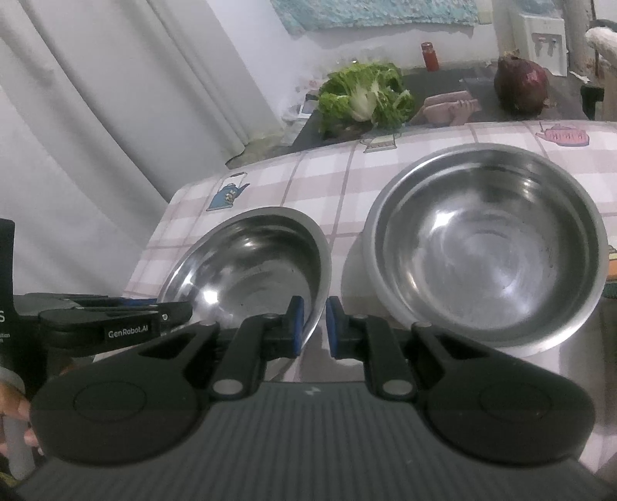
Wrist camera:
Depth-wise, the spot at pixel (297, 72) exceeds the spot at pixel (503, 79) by 1399 millimeters.
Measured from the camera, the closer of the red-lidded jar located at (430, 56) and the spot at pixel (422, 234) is the spot at pixel (422, 234).
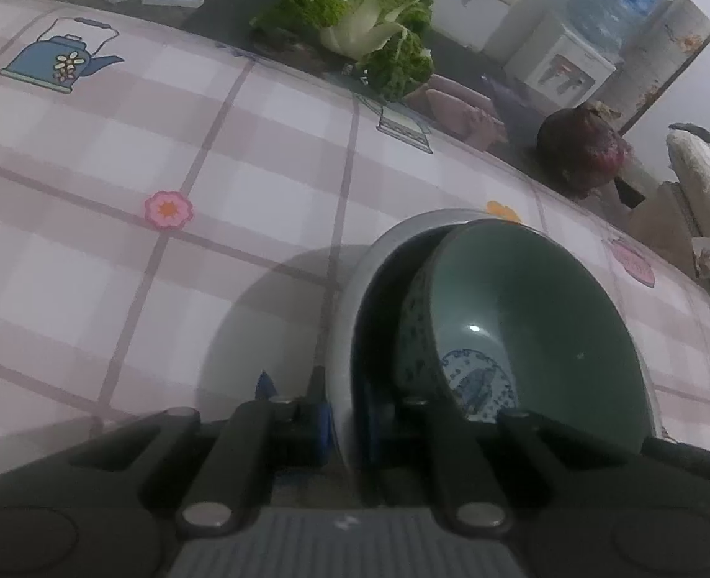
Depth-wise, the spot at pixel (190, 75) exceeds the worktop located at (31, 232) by 81 millimeters.
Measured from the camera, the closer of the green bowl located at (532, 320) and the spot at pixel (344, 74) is the green bowl located at (532, 320).
